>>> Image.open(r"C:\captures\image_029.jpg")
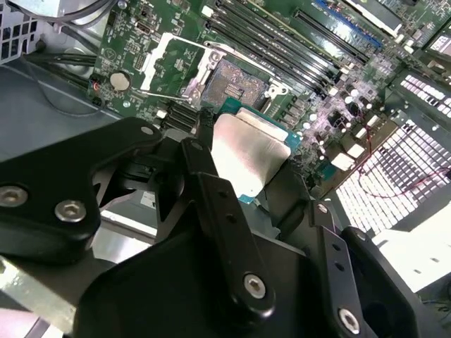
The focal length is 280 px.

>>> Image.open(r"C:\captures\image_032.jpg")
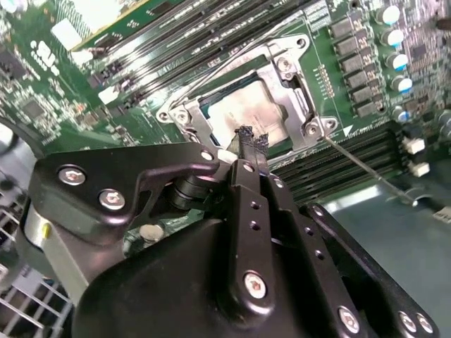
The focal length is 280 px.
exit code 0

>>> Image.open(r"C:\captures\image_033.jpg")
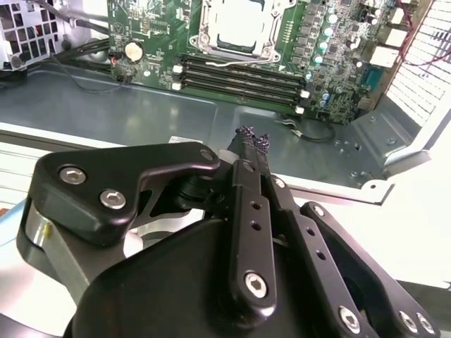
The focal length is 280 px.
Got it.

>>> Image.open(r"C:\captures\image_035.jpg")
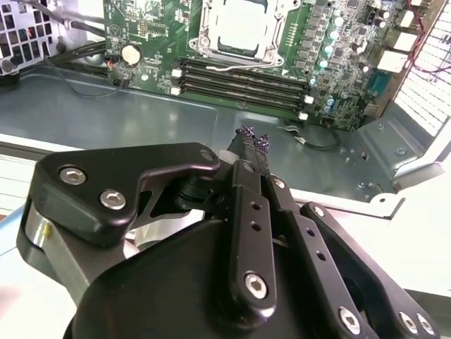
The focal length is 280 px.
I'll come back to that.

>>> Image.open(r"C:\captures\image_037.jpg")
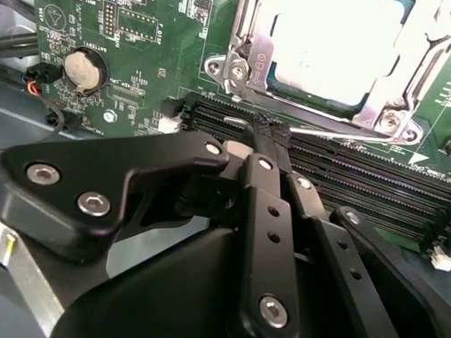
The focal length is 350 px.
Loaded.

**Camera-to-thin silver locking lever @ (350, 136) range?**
From the lens, the thin silver locking lever @ (350, 136) is about 16.1 cm away.

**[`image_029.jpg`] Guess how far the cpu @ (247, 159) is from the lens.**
The distance between the lens and the cpu @ (247, 159) is 14.9 cm.

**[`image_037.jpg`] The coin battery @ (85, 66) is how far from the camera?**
The depth of the coin battery @ (85, 66) is 17.7 cm.

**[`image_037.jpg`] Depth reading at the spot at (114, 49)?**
The spot at (114, 49) appears at a camera distance of 17.4 cm.

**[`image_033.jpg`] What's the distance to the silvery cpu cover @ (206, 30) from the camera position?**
The distance from the camera to the silvery cpu cover @ (206, 30) is 29.8 cm.

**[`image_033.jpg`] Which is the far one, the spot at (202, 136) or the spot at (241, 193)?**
Measured from the camera, the farther of the spot at (202, 136) and the spot at (241, 193) is the spot at (202, 136).

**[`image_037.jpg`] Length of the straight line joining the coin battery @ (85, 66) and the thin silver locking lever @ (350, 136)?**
The distance from the coin battery @ (85, 66) to the thin silver locking lever @ (350, 136) is 13.4 cm.

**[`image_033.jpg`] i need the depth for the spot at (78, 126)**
From the lens, the spot at (78, 126) is about 25.7 cm away.

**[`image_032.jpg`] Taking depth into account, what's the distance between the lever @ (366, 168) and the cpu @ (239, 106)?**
A straight line from the lever @ (366, 168) to the cpu @ (239, 106) would be 10.0 cm long.

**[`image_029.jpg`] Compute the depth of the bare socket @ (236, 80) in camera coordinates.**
From the lens, the bare socket @ (236, 80) is about 29.6 cm away.

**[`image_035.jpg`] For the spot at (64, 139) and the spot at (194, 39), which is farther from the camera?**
Out of the spot at (64, 139) and the spot at (194, 39), the one further from the camera is the spot at (194, 39).

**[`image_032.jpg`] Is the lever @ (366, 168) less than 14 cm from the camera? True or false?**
false

